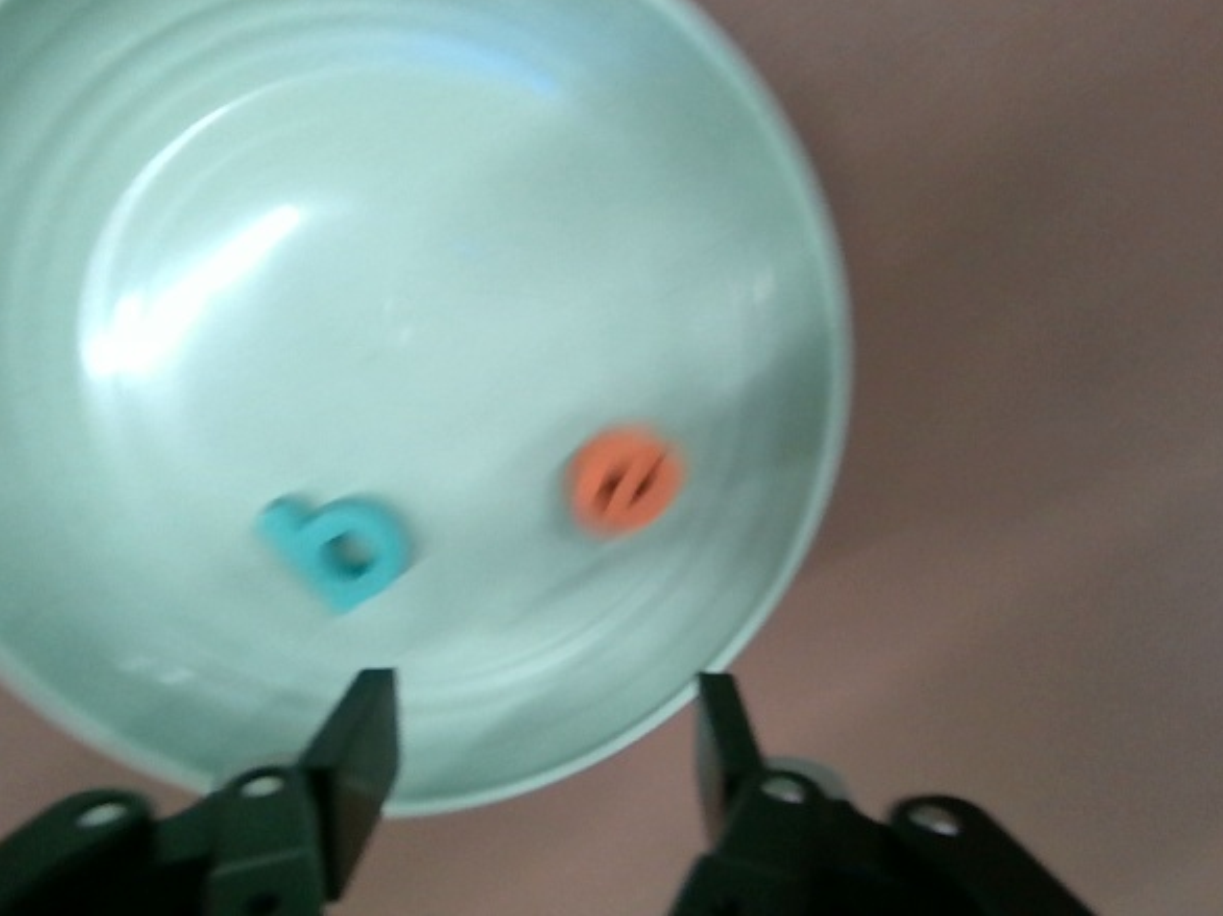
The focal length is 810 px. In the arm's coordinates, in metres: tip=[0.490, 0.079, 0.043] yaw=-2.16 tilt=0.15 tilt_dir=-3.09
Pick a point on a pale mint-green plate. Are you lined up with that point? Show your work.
Pale mint-green plate: at (322, 207)
Spot straight below the gripper: (544, 619)
Error right in the picture ≈ -0.046 m
Error up in the picture ≈ 0.101 m
Picture right, in the arm's axes = (cos(yaw), sin(yaw)) = (cos(-2.16), sin(-2.16)) = (-0.556, -0.831)
Picture up, in the arm's axes = (-sin(yaw), cos(yaw)) = (0.831, -0.556)
Move = error right × picture right + error up × picture up = -0.046 × (-0.556, -0.831) + 0.101 × (0.831, -0.556) = (0.110, -0.018) m
Goal = tip + move = (0.490, 0.079) + (0.110, -0.018) = (0.600, 0.061) m
Distance to move = √(0.110² + (-0.018)²) = 0.111 m
Lined up (within 0.02 m)? 0.111 ≥ 0.02, so no
